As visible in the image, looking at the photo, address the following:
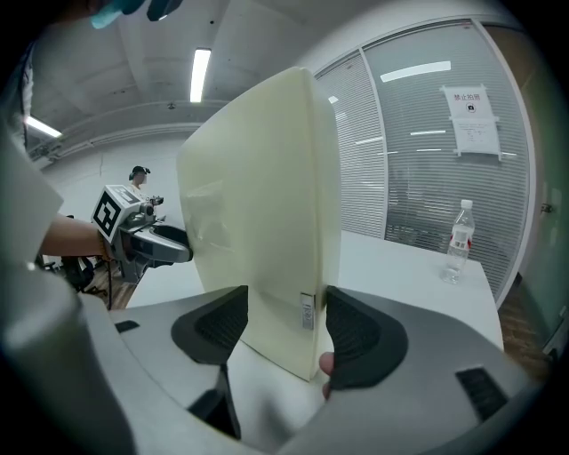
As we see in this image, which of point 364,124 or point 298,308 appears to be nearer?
point 298,308

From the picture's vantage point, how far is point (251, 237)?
0.098 meters

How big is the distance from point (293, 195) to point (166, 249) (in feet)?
0.673

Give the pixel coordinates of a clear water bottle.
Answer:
(458, 240)

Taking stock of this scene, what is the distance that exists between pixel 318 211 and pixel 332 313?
0.065 m

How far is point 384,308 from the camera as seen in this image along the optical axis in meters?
0.047

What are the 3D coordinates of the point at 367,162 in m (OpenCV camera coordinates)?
(0.690, -0.525, 0.957)

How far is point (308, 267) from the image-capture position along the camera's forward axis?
0.079 m

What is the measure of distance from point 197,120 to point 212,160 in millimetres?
4079

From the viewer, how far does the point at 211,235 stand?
0.125 m

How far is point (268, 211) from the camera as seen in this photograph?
0.084 metres

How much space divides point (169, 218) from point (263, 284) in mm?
3717

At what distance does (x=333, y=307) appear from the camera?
74mm

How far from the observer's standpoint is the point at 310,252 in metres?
0.077

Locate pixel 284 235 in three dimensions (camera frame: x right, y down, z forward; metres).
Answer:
(0.000, 0.007, 0.083)

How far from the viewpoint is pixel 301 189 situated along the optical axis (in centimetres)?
7.0

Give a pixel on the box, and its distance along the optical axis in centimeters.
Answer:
(267, 222), 8.7 centimeters

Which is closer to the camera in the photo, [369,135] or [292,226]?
[292,226]

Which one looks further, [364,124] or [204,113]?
[204,113]
